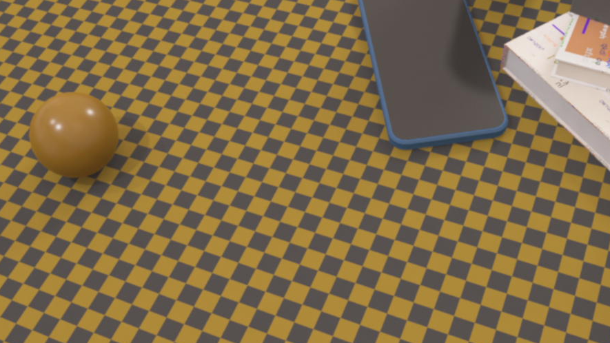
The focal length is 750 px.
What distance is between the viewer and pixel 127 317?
1.253ft

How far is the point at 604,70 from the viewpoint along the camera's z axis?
405 millimetres

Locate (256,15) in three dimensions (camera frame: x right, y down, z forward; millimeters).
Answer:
(-33, -105, 507)

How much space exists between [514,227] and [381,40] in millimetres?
149

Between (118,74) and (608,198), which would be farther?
(118,74)

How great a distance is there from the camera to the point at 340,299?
0.377 m

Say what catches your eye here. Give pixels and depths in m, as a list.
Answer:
- ball (74, 134): 0.402 m

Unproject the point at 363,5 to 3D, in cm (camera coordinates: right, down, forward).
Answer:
(3.8, -10.9, 49.1)

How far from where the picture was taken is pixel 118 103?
0.470 metres

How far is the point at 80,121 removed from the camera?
404mm

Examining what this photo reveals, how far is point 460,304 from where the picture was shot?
14.57 inches

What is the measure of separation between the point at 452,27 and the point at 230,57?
14.2 cm

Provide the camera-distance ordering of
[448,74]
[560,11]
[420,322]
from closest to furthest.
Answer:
[420,322]
[448,74]
[560,11]

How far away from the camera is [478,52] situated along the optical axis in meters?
0.458

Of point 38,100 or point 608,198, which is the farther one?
point 38,100

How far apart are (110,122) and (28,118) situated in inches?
3.23

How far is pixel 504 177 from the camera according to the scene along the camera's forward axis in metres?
0.412

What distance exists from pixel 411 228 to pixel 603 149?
0.114m
